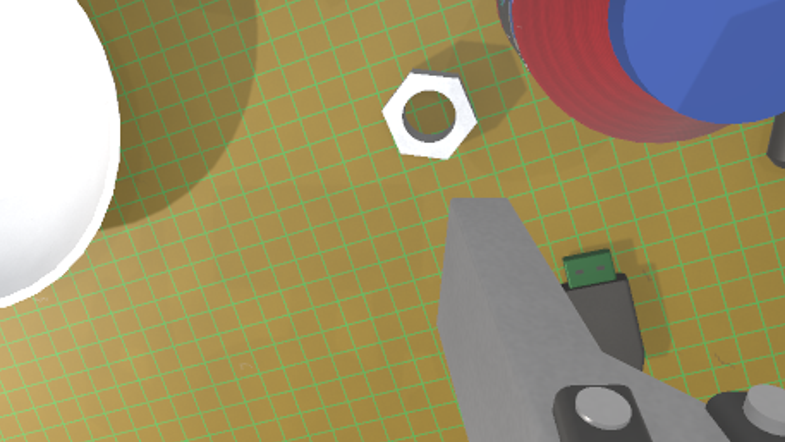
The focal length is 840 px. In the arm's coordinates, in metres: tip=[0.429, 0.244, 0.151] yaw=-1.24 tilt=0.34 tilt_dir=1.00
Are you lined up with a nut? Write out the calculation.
Nut: at (421, 140)
Spot straight below the gripper: (354, 89)
Gap right in the picture ≈ 0.024 m
Gap up in the picture ≈ -0.013 m
Picture right, in the arm's axes = (cos(yaw), sin(yaw)) = (cos(-1.24), sin(-1.24)) = (0.325, -0.946)
Picture up, in the arm's axes = (-sin(yaw), cos(yaw)) = (0.946, 0.325)
Move = gap right × picture right + gap up × picture up = 0.024 × (0.325, -0.946) + (-0.013) × (0.946, 0.325) = (-0.004, -0.027) m
Target = tip + move = (0.429, 0.244) + (-0.004, -0.027) = (0.425, 0.217) m
Distance to move = √((-0.004)² + (-0.027)²) = 0.027 m
Lined up (within 0.02 m)? 0.027 ≥ 0.02, so no
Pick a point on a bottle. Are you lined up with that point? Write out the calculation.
Bottle: at (677, 2)
Spot straight below the gripper: (354, 89)
Gap right in the picture ≈ 0.064 m
Gap up in the picture ≈ 0.035 m
Picture right, in the arm's axes = (cos(yaw), sin(yaw)) = (cos(-1.24), sin(-1.24)) = (0.325, -0.946)
Picture up, in the arm's axes = (-sin(yaw), cos(yaw)) = (0.946, 0.325)
Move = gap right × picture right + gap up × picture up = 0.064 × (0.325, -0.946) + 0.035 × (0.946, 0.325) = (0.054, -0.049) m
Target = tip + move = (0.429, 0.244) + (0.054, -0.049) = (0.483, 0.195) m
Distance to move = √(0.054² + (-0.049)²) = 0.073 m
Lined up (within 0.02 m)? 0.073 ≥ 0.02, so no
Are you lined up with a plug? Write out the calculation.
Plug: at (605, 305)
Spot straight below the gripper: (354, 89)
Gap right in the picture ≈ 0.084 m
Gap up in the picture ≈ -0.066 m
Picture right, in the arm's axes = (cos(yaw), sin(yaw)) = (cos(-1.24), sin(-1.24)) = (0.325, -0.946)
Picture up, in the arm's axes = (-sin(yaw), cos(yaw)) = (0.946, 0.325)
Move = gap right × picture right + gap up × picture up = 0.084 × (0.325, -0.946) + (-0.066) × (0.946, 0.325) = (-0.035, -0.101) m
Target = tip + move = (0.429, 0.244) + (-0.035, -0.101) = (0.394, 0.143) m
Distance to move = √((-0.035)² + (-0.101)²) = 0.107 m
Lined up (within 0.02 m)? 0.107 ≥ 0.02, so no
